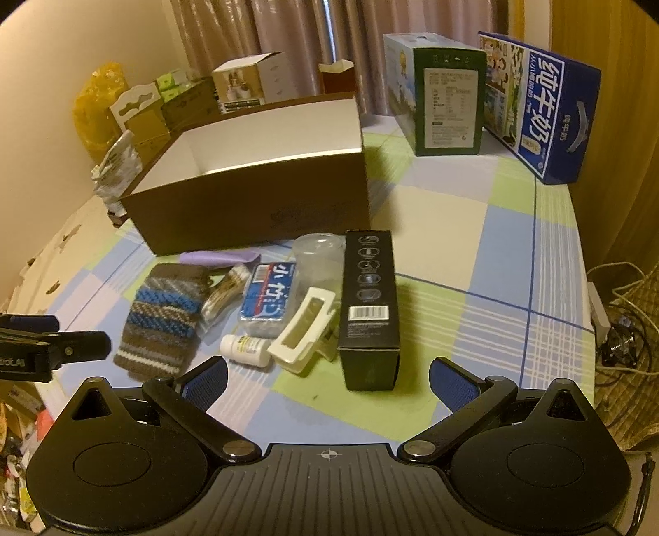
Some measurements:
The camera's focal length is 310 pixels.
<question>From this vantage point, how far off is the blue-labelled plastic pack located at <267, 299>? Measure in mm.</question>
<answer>About 312 mm.</answer>
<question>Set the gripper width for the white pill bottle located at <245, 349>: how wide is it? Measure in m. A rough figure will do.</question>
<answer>About 0.03 m.</answer>
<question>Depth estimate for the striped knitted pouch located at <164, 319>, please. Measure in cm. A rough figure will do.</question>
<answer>About 30 cm.</answer>
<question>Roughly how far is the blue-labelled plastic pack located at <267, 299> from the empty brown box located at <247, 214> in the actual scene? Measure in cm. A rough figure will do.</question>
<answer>About 13 cm.</answer>
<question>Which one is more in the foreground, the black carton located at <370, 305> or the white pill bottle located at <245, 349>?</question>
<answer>The black carton.</answer>
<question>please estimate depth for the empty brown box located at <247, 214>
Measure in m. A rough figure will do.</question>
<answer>About 0.37 m.</answer>
